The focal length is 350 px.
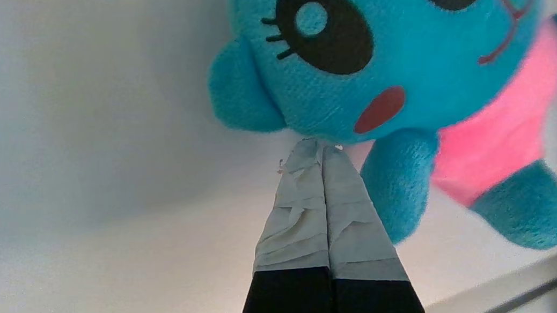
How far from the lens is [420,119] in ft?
0.41

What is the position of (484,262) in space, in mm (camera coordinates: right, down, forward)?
(145, 75, 240)

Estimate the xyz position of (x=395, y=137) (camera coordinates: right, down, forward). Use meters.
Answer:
(0.043, -0.007, 0.129)

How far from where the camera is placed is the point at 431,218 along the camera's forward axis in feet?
0.73

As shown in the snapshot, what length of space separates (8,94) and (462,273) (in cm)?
26.3

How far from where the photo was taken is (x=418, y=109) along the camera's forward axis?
121 mm

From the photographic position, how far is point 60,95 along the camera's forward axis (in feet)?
0.45

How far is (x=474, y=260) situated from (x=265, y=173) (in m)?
0.17

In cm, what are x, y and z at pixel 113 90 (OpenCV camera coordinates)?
(-6.7, -2.7, 14.3)

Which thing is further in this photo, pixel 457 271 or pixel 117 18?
pixel 457 271

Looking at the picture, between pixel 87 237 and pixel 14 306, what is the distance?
3.4 cm

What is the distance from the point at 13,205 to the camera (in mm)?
130

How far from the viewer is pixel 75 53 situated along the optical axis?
5.43 inches

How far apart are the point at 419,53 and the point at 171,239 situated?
4.83 inches

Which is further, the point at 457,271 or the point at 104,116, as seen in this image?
the point at 457,271

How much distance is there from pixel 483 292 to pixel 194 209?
21.0 centimetres

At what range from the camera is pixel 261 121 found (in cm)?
12.6

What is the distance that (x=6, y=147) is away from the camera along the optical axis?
129 millimetres

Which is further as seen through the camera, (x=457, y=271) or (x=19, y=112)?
(x=457, y=271)

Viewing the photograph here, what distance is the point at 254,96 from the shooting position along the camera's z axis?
120 millimetres

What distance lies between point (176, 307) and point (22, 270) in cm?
6.1
